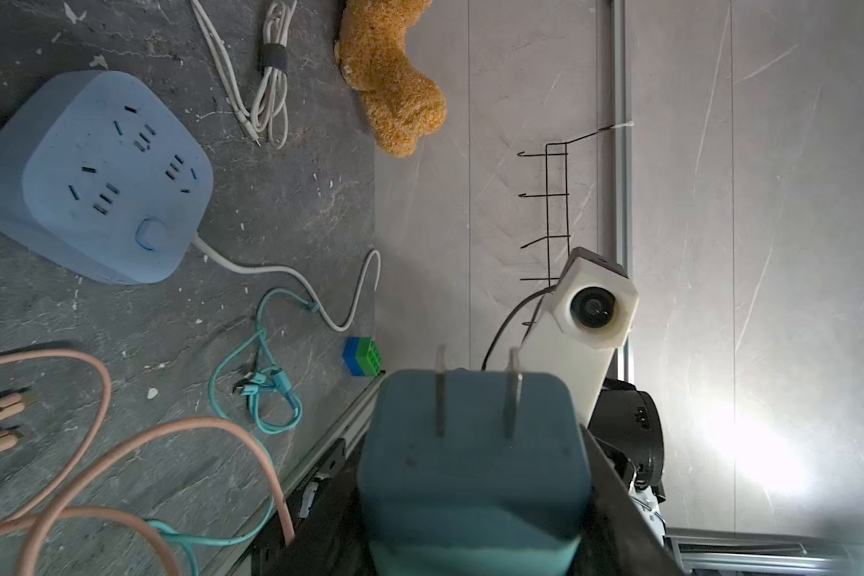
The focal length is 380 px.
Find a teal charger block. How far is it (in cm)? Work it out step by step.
Location: (473, 499)
Edge pixels: (357, 481), (591, 481)
Size in pixels = 591 − 357 = 234 px
Physical size ≈ 4.2 cm
Distance from the camera = focal length × physical size ÷ size in pixels = 380 × 4.2 ÷ 234 = 6.8 cm
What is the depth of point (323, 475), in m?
0.486
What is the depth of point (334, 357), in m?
0.549
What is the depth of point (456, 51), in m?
0.763
